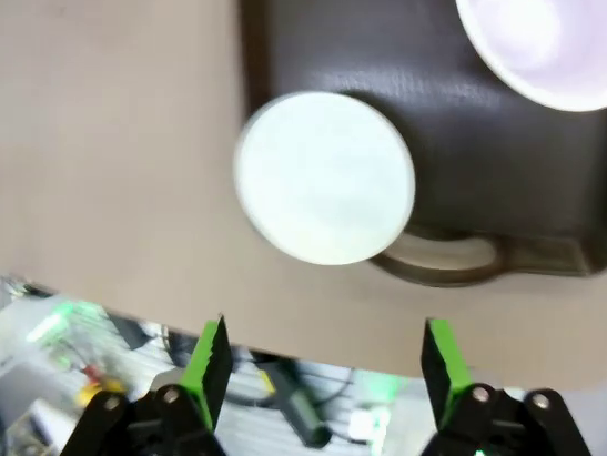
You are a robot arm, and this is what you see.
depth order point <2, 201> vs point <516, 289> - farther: point <2, 201>
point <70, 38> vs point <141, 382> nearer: point <70, 38>
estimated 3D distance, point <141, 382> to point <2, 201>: 46.0 centimetres
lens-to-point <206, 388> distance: 10.9 centimetres
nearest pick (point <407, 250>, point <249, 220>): point <407, 250>
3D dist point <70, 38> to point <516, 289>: 48.9 centimetres
